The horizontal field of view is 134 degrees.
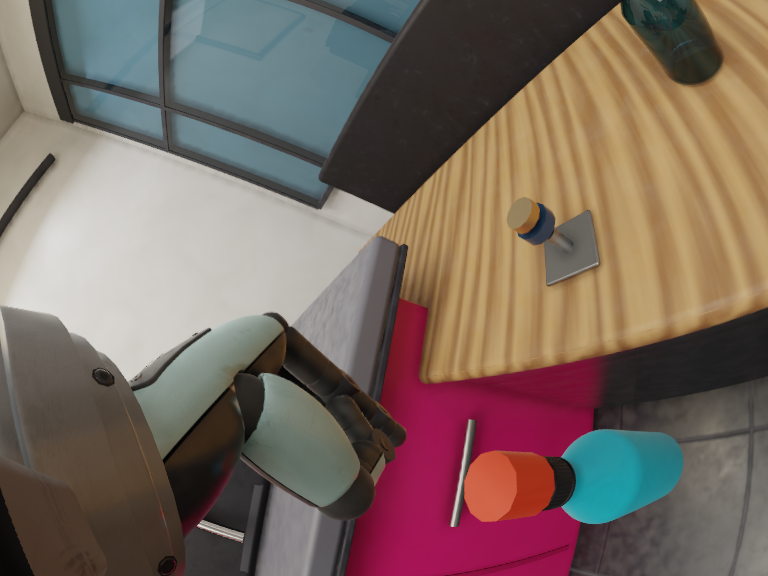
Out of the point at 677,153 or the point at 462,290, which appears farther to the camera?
the point at 462,290

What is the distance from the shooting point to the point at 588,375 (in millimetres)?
528

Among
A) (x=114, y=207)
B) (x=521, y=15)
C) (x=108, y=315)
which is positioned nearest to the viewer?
(x=521, y=15)

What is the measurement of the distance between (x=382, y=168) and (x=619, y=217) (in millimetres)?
837

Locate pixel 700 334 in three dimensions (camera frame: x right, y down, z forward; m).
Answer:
(0.419, 0.062, 0.288)

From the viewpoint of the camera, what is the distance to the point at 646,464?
137 mm

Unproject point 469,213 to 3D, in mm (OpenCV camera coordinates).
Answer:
(188, -164, 694)

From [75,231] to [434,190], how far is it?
1.92 metres

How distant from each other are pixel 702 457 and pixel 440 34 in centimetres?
128.1

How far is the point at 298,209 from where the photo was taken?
1944mm

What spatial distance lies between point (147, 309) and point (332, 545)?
1.51 meters

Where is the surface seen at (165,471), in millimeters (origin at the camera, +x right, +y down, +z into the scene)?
(-34, 28, 37)

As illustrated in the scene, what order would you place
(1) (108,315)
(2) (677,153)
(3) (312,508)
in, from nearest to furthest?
(2) (677,153)
(3) (312,508)
(1) (108,315)

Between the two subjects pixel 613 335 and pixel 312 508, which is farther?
pixel 312 508

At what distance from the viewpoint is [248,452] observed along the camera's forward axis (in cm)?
6.6

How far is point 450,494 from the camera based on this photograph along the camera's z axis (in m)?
0.60

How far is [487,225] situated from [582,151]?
0.24m

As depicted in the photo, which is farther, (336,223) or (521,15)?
(336,223)

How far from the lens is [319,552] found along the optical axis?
0.40 meters

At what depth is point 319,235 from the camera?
1.96 m

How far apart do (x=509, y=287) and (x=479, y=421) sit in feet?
1.19

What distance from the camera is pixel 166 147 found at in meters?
1.47

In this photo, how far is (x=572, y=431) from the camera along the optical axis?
829 mm
